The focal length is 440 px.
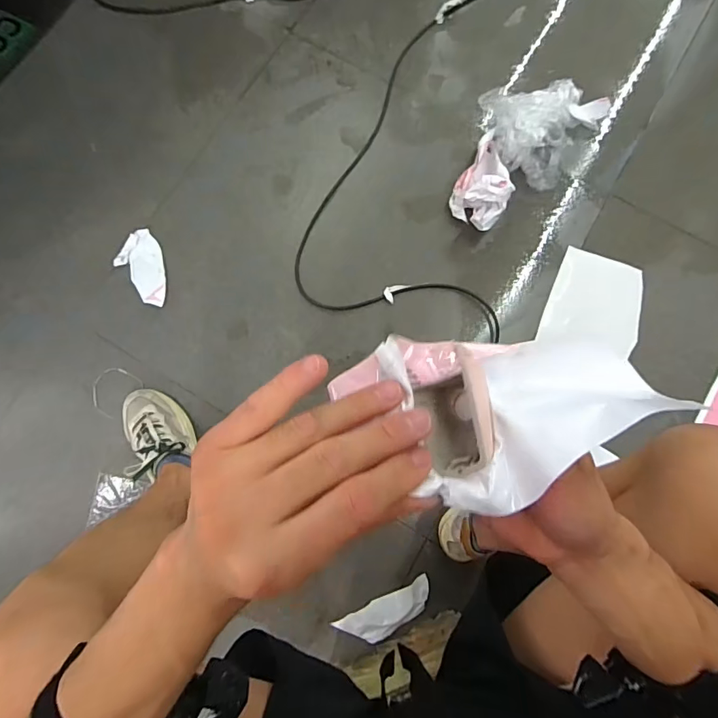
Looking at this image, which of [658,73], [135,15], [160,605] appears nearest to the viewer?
[160,605]

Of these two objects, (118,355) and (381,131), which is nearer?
(118,355)

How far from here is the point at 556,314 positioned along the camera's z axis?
89.8cm

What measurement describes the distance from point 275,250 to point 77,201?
418 mm

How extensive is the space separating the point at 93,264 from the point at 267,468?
0.877 metres

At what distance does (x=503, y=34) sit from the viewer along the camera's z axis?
100.3 centimetres

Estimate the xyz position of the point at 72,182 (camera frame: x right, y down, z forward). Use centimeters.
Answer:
(-58.5, -36.0, 90.3)

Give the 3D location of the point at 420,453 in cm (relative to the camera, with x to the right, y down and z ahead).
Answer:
(2.9, 4.4, 20.5)

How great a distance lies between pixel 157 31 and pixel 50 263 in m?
0.559

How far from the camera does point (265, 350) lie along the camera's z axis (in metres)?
0.861

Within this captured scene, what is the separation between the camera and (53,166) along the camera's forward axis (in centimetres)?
90.5

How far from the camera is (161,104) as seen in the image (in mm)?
936

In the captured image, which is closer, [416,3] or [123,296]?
[123,296]

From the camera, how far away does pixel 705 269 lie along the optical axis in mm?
880

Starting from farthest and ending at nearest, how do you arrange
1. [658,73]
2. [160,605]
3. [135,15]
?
[135,15] → [658,73] → [160,605]

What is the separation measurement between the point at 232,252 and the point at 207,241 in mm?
56

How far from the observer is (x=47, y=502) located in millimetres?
805

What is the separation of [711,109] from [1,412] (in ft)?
4.811

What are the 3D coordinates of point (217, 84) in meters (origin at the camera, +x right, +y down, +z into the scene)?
(-0.307, -0.594, 0.958)

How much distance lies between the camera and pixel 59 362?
855 mm

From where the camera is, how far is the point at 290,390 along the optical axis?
199 mm

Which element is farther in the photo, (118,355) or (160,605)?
(118,355)

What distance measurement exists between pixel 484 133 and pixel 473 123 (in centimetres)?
4.5
